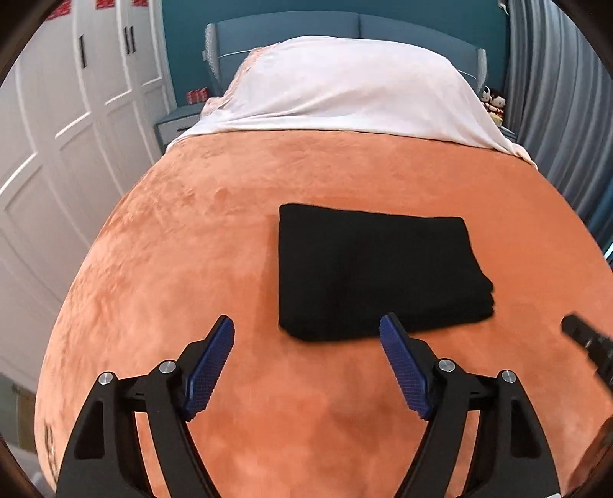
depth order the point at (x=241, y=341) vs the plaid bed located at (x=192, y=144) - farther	Can't see any plaid bed.
the bed located at (x=199, y=245) or the point at (x=373, y=86) farther away	The point at (x=373, y=86).
